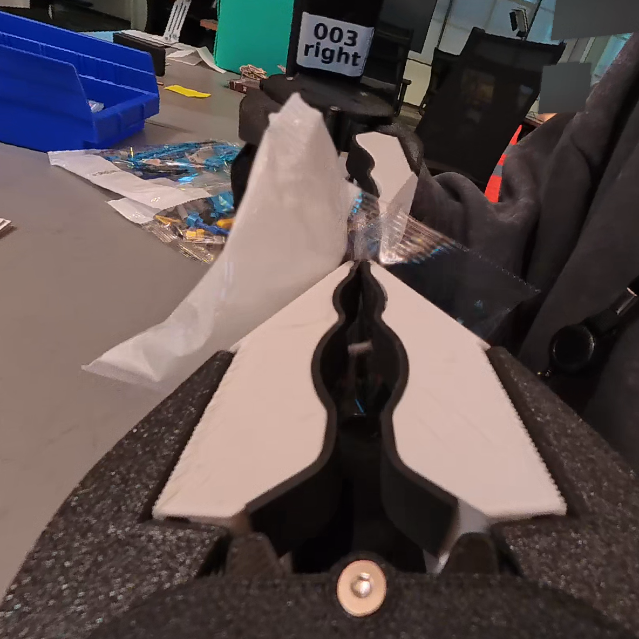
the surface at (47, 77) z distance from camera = 46.6 cm
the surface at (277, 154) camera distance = 13.3 cm
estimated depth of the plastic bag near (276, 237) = 13.3 cm
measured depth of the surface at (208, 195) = 45.6 cm
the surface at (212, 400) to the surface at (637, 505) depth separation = 2.5 cm
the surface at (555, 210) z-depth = 32.6 cm
